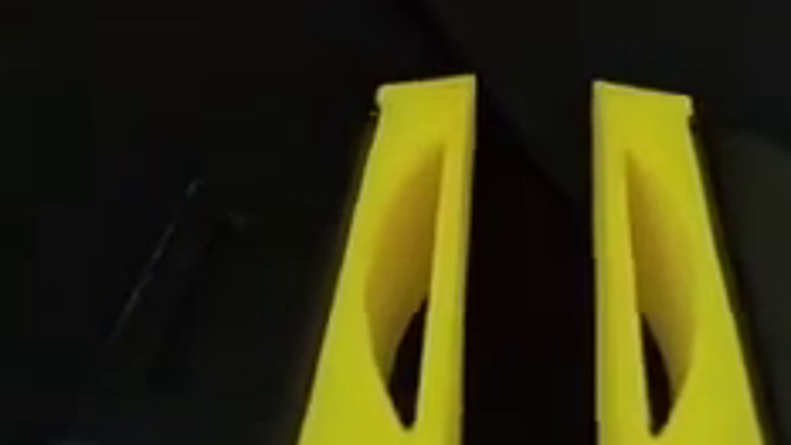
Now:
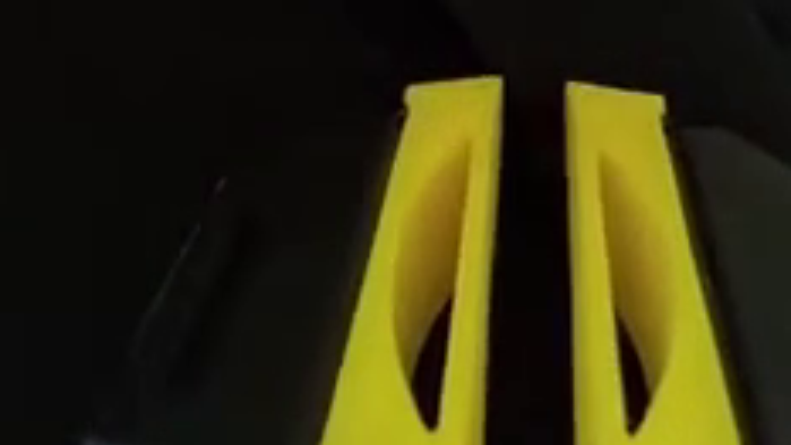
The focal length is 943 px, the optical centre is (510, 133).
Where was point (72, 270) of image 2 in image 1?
[155, 147]
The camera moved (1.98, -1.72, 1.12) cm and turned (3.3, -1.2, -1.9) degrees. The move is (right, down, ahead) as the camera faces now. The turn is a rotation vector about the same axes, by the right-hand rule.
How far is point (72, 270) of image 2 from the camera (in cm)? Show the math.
Same point in image 1: (155, 147)
Lens distortion: too large to triangulate
Depth ≈ 18.8 cm
